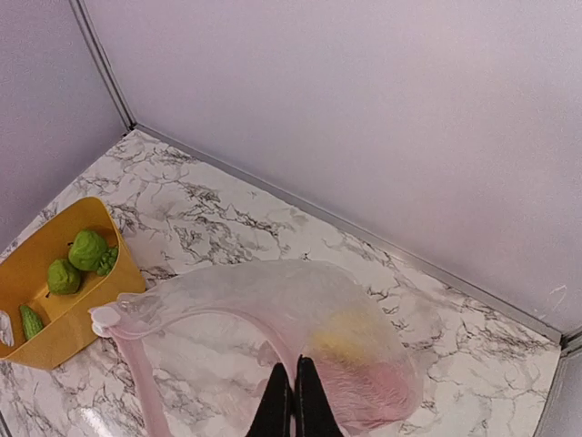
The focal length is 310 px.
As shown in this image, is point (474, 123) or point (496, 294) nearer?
point (474, 123)

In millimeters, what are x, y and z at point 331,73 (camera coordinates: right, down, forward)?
(59, -175, 356)

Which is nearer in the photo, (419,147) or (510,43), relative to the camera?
(510,43)

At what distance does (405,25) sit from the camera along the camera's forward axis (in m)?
0.254

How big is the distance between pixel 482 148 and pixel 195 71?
48.4 centimetres

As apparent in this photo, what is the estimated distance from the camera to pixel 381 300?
44.0 cm

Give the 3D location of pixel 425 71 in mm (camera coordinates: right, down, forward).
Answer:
(146, -149, 277)

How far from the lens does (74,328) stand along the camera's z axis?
0.375m

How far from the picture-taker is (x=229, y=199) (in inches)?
23.61

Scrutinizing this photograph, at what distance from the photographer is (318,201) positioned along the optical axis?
56.2 cm

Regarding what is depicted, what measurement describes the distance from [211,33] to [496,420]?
2.322 feet

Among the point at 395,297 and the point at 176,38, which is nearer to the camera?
the point at 395,297

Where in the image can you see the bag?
(264,300)

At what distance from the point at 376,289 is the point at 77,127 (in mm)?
865

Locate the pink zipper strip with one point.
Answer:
(136, 364)

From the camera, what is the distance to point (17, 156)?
60.9 cm

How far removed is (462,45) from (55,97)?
896 mm

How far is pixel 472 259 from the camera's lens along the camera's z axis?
16.04 inches

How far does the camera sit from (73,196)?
678mm
